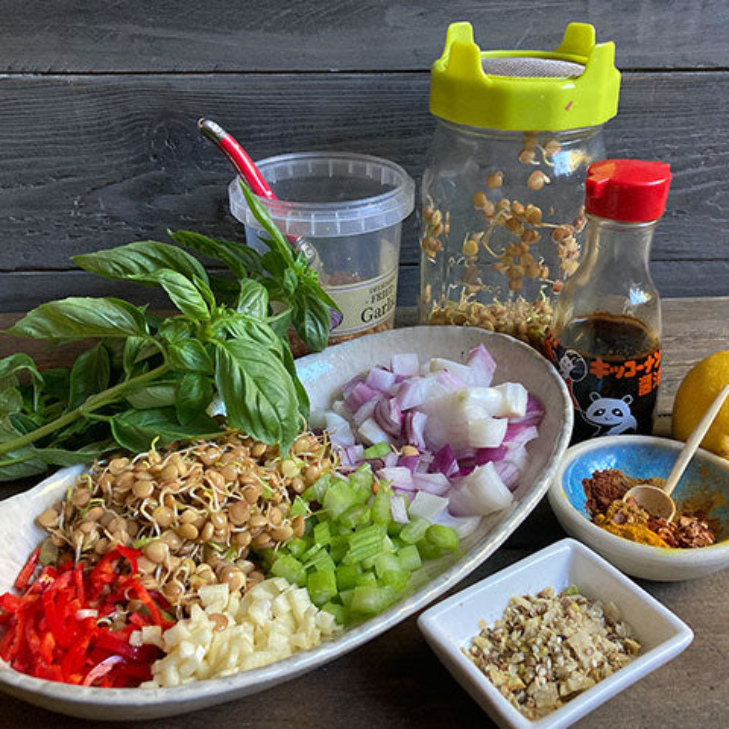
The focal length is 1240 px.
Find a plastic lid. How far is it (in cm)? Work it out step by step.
Pixel: (526, 82)
Opposite edges: (430, 84), (618, 82)
Apparent size = sqrt((618 - 430)**2 + (84 - 82)**2) = 188 px
Actual size ~ 9.7 cm
Distance = focal length * actual size / apparent size = 1240 * 9.7 / 188 = 64.0 cm
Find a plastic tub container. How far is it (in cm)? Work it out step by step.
Pixel: (340, 227)
Opposite edges: (295, 152), (394, 318)
Apparent size = sqrt((394 - 295)**2 + (318 - 152)**2) = 193 px
Actual size ~ 10.8 cm
Distance = focal length * actual size / apparent size = 1240 * 10.8 / 193 = 69.4 cm
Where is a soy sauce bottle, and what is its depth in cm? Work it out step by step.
Pixel: (612, 302)
Opposite edges: (600, 433), (628, 160)
Apparent size = sqrt((628 - 600)**2 + (433 - 160)**2) = 274 px
Actual size ~ 14.0 cm
Distance = focal length * actual size / apparent size = 1240 * 14.0 / 274 = 63.4 cm
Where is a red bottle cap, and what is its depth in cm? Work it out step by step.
Pixel: (628, 190)
Opposite edges: (585, 190), (670, 186)
Apparent size = sqrt((670 - 585)**2 + (190 - 186)**2) = 85 px
Actual size ~ 4.0 cm
Distance = focal length * actual size / apparent size = 1240 * 4.0 / 85 = 58.4 cm
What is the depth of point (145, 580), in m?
0.537
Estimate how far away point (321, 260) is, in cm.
68.9
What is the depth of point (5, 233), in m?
0.786
